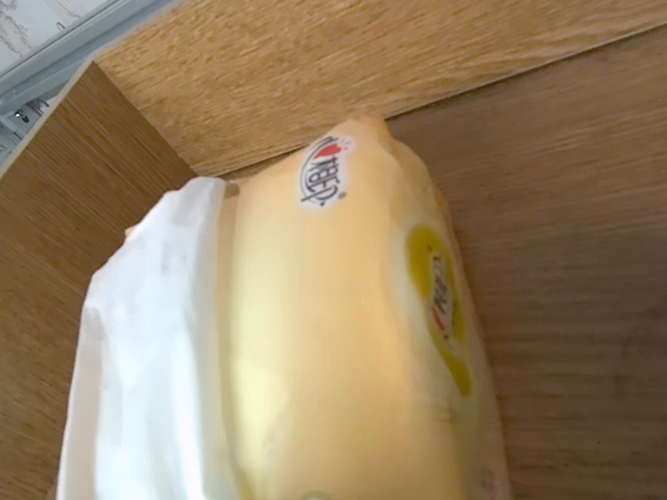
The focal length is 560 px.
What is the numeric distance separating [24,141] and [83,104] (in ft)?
0.10

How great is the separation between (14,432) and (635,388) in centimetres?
20.8

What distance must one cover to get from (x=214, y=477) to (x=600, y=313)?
0.10 meters

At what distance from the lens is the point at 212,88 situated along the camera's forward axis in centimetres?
25.0

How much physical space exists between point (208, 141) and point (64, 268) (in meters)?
0.09

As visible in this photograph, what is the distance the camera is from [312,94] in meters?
0.24

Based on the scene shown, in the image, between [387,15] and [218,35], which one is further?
[218,35]

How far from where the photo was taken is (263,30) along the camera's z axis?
221 millimetres

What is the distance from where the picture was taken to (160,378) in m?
0.11

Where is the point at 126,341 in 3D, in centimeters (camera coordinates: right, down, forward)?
(-4.6, 1.9, 12.4)

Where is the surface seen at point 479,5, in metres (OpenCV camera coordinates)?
(0.050, -0.078, 0.190)

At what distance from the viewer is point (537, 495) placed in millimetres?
118

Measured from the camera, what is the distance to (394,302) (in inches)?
3.96

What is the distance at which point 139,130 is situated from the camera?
26.9cm

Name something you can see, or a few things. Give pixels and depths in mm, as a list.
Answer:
- soft pale-yellow flower-printed tissue pack [343, 359]: 97 mm

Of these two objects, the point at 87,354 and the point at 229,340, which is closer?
the point at 229,340

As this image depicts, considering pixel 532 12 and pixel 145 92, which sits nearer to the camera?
pixel 532 12

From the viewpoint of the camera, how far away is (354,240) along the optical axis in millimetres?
111
